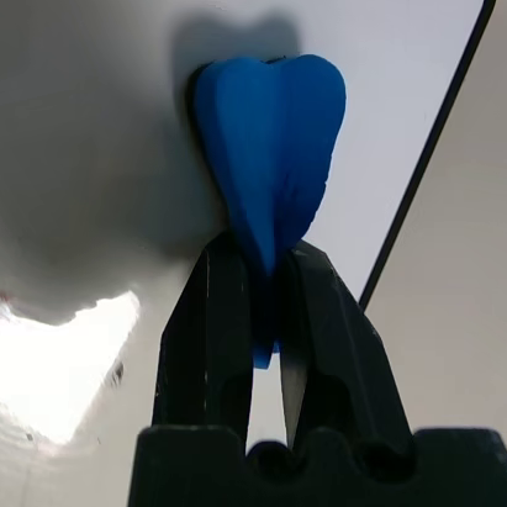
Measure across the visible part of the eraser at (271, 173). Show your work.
Physical size ≈ 4.4 cm
Edge pixels: (267, 62), (275, 267)
Size in the image = √((275 - 267)² + (267 - 62)²) = 205 px
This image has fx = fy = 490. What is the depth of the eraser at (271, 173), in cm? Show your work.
Distance = focal length × physical size / size in the image = 490 × 4.4 / 205 = 10.5 cm
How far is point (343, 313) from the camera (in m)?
0.089
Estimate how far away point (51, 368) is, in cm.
12.0
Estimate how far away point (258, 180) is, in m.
0.106
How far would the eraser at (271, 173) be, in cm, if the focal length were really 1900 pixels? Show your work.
Distance = focal length × physical size / size in the image = 1900 × 4.4 / 205 = 40.8 cm
